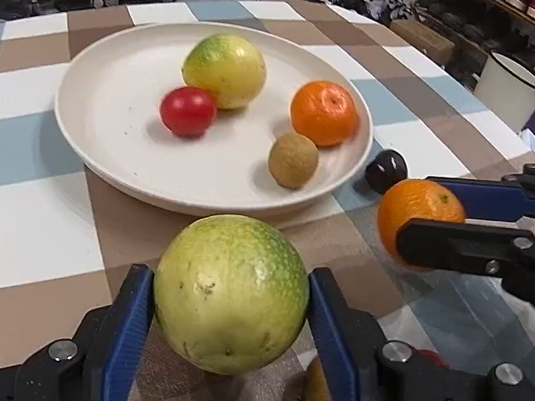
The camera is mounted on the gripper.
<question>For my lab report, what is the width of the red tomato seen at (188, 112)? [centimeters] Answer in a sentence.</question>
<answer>The real-world width of the red tomato seen at (188, 112) is close to 3.2 cm.</answer>
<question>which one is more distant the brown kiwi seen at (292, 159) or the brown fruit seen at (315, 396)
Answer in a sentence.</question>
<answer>Measured from the camera, the farther of the brown kiwi seen at (292, 159) and the brown fruit seen at (315, 396) is the brown kiwi.</answer>
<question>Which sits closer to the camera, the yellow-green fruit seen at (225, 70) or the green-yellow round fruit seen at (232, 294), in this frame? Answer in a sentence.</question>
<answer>Of the yellow-green fruit seen at (225, 70) and the green-yellow round fruit seen at (232, 294), the lower depth value goes to the green-yellow round fruit.</answer>
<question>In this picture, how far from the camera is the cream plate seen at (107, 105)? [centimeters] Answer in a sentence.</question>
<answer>Relative to the camera, the cream plate seen at (107, 105) sits at a depth of 24.6 cm.</answer>
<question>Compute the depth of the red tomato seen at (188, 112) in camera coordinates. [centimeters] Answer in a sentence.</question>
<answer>The distance from the camera to the red tomato seen at (188, 112) is 22.0 cm.</answer>
